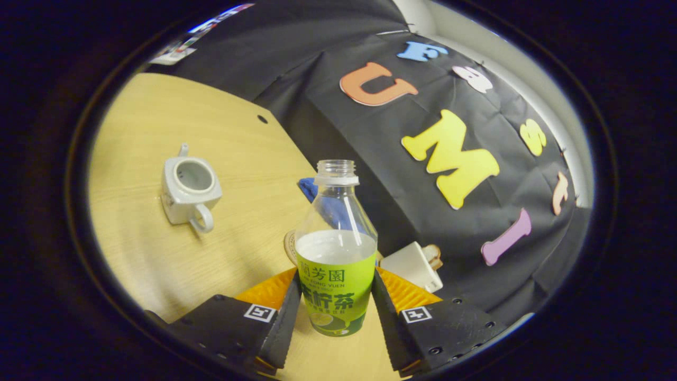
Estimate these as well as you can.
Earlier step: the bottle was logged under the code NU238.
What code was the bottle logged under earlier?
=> The bottle was logged under the code NU238.
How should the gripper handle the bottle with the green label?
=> Keep it upright and grip it gently, because its top is open and it could spill or crush.
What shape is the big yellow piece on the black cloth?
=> The letter M
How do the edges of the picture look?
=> Dark, with a rounded fisheye border
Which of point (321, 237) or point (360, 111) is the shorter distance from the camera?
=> Point (321, 237)
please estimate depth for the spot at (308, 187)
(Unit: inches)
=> About 18 inches
